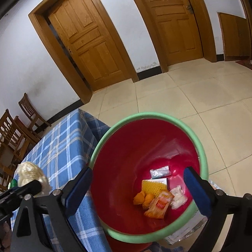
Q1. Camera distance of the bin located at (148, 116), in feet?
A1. 0.8 feet.

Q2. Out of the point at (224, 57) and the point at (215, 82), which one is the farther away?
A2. The point at (224, 57).

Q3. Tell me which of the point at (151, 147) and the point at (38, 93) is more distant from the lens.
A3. The point at (38, 93).

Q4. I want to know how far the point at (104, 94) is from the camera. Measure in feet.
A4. 6.1 feet.

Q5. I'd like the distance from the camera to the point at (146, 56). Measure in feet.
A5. 4.6 feet.

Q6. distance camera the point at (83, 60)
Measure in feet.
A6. 5.6 feet.

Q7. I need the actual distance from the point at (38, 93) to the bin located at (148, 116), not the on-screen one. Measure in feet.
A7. 7.5 feet.

